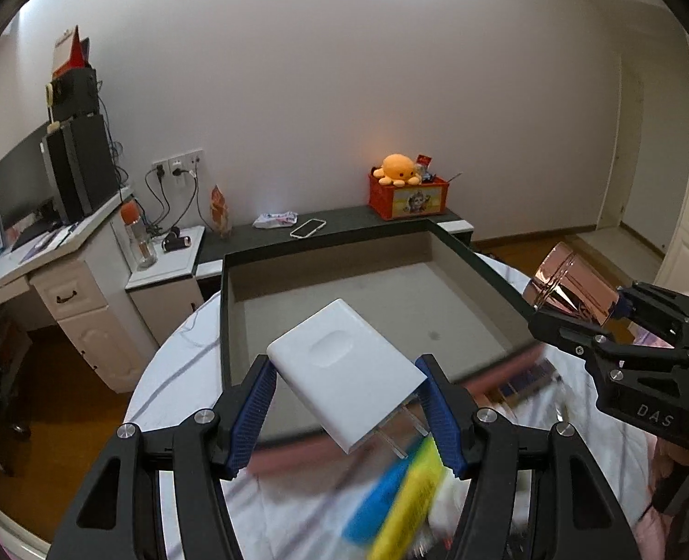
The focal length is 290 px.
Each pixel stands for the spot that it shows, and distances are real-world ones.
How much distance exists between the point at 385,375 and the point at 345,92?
1256 mm

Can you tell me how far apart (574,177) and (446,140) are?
1491mm

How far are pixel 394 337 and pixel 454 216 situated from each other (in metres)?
1.15

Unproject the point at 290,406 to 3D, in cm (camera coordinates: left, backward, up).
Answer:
(4.6, -22.1, -10.7)

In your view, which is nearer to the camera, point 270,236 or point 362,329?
point 362,329

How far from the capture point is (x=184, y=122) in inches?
35.50

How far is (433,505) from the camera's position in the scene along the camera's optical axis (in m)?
0.14

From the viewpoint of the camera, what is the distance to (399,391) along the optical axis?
4.15 inches

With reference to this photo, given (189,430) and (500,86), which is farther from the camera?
(500,86)

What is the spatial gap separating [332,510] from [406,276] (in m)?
0.28

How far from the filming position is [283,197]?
48.89 inches

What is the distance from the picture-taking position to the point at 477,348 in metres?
0.26

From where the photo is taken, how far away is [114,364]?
817 millimetres

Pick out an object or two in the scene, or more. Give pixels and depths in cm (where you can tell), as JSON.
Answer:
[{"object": "desk", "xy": [63, 278]}, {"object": "dark-rimmed grey tray", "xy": [229, 315], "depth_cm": 24.8}, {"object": "white plug-in charger", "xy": [345, 371], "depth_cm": 11.2}, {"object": "phone", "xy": [308, 228]}, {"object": "orange crate", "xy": [407, 197], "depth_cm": 118.3}]

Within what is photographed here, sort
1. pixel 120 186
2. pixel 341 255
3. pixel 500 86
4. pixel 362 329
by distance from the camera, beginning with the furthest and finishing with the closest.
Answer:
pixel 500 86, pixel 120 186, pixel 341 255, pixel 362 329

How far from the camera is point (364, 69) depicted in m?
0.99

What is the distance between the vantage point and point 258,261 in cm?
33.0

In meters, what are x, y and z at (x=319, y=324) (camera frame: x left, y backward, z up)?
(0.012, -0.128, -0.020)
